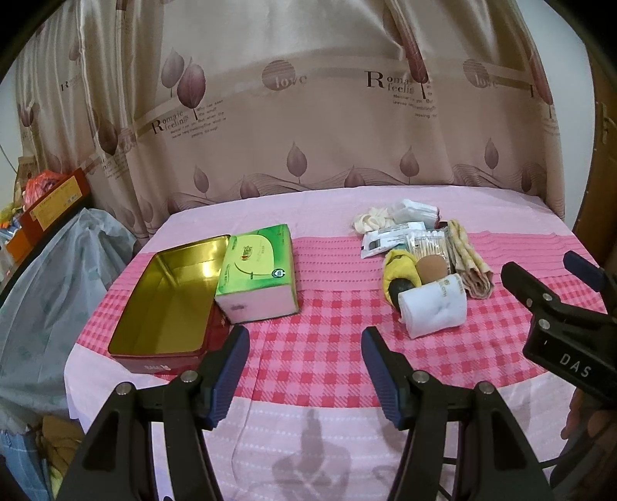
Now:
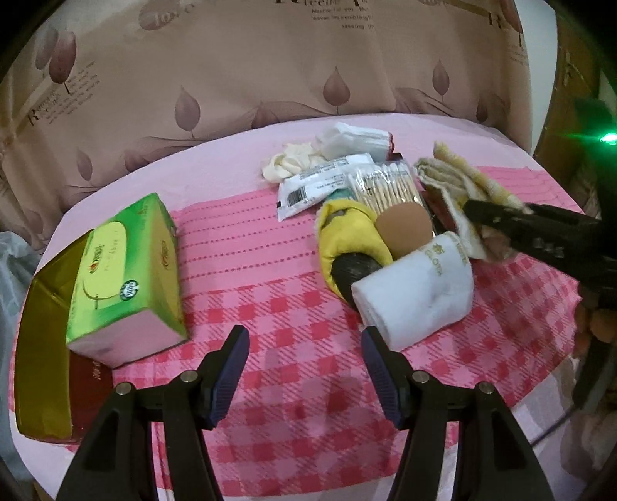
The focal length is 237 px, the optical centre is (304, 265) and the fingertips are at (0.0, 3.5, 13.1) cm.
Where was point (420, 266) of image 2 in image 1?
[434, 289]
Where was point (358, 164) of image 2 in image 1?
[414, 229]
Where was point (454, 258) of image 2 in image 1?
[455, 288]
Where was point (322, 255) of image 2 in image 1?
[385, 278]
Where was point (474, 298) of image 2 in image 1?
[471, 317]
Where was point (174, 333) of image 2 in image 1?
[294, 306]
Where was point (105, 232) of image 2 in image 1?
[250, 239]
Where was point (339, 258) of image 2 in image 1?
[393, 280]
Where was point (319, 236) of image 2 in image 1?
[384, 269]
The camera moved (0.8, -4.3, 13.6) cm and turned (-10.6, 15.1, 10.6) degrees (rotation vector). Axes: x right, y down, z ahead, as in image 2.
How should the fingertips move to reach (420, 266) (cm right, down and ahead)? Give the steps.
In image 1: (434, 289)
Lens distortion: too large to triangulate
Estimated depth ≈ 12.1 cm
Right of the camera ≈ 6.5 cm
Down from the camera ≈ 0.0 cm
From the fingertips = (right, down, depth) − fingertips = (6.5, 0.0, 12.1) − (0.0, 3.5, 13.1) = (6.5, -3.5, -1.0) cm
Between the fingers? no
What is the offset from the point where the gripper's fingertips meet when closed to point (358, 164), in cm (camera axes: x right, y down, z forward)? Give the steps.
In image 1: (414, 229)
Lens distortion: too large to triangulate
Estimated depth ≈ 21.6 cm
Right of the camera ≈ 5.4 cm
Down from the camera ≈ -10.1 cm
From the fingertips = (right, down, depth) − fingertips = (5.4, -10.1, 21.6) − (0.0, 3.5, 13.1) = (5.4, -13.6, 8.5) cm
Between the fingers? no
